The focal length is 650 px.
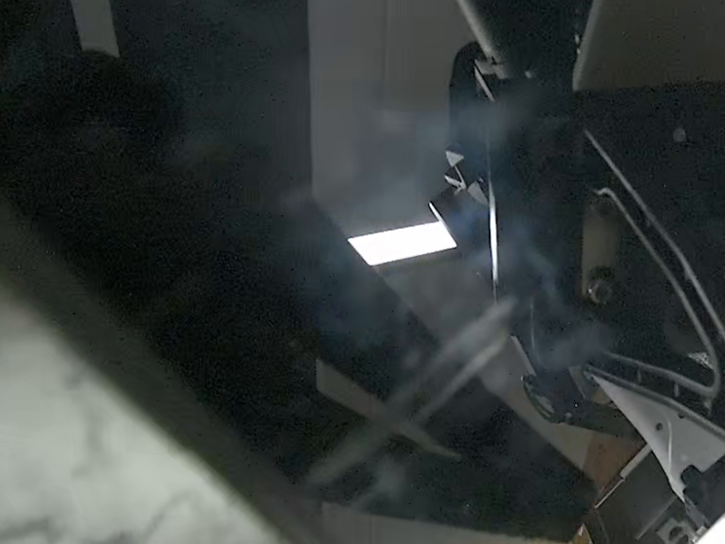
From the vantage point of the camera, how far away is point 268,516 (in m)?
0.064

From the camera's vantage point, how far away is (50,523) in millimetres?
53

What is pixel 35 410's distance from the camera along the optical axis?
0.159 ft

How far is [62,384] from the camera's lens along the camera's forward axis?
4.9 cm

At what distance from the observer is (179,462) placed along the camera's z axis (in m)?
0.056

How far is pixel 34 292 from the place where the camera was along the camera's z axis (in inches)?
1.78
